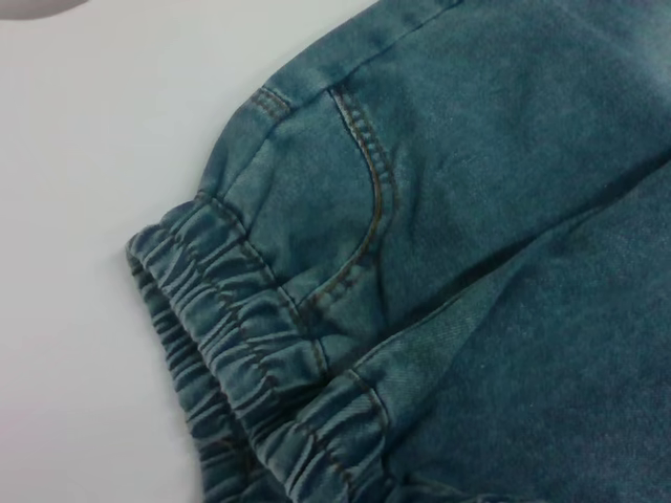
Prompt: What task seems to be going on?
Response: Handling or folding clothing

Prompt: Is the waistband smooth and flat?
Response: No, it's gathered and elastic

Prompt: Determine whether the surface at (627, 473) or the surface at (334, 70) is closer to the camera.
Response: The surface at (627, 473)

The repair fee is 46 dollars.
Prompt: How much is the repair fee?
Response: 46 dollars

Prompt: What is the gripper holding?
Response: No gripper can be clearly seen holding anything.

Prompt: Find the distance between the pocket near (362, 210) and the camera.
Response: 0.273 m

